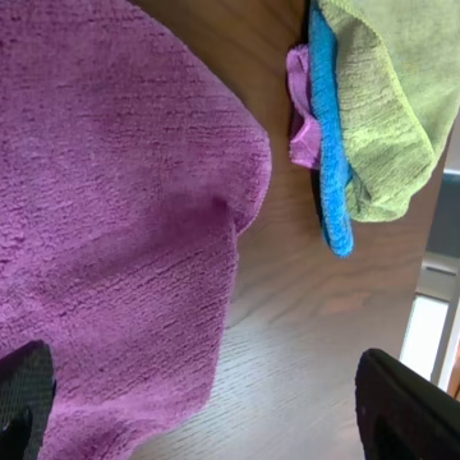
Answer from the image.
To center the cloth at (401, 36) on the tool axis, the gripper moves 13.1 cm right and 7.3 cm up.
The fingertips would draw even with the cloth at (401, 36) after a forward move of 23.1 cm.
